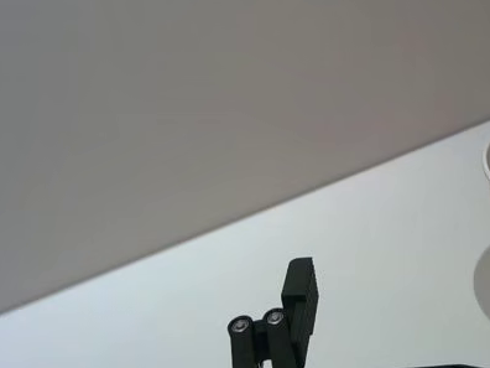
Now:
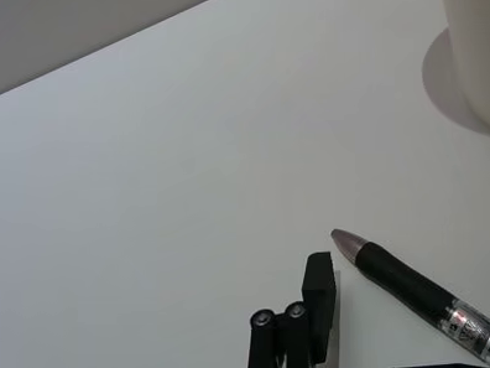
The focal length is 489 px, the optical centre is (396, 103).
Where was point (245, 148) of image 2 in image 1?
[330, 333]
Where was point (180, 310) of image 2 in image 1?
out of view
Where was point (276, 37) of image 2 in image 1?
[354, 237]
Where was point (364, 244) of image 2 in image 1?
out of view
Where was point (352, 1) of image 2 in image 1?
[414, 212]
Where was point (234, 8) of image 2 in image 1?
[321, 207]
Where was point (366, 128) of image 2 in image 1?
[427, 326]
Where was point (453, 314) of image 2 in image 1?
out of view
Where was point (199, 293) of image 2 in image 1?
out of view
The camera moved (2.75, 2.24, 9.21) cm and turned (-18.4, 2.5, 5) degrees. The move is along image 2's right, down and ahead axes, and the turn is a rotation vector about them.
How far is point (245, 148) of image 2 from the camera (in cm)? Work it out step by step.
Match in image 1: (330, 333)
Lens distortion: small
With the camera's turn undone = (330, 333) rotated by (18.4, -2.5, -5) degrees = (327, 167)
Parallax in x = 327 - 245 = 82 px
Pixels from centre = 327 - 396 = -69 px
Depth = (focal length × move right - pixels from centre × move ahead) / parallax = (489 × 2.75 - (-69) × 9.21) / 82 = (1344.75 - (-635.49)) / 82 = 1980.24 / 82 = 24.1 cm
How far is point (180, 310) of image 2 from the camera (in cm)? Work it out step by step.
Match in image 1: out of view, so can't triangulate
Depth ≈ 19.1 cm
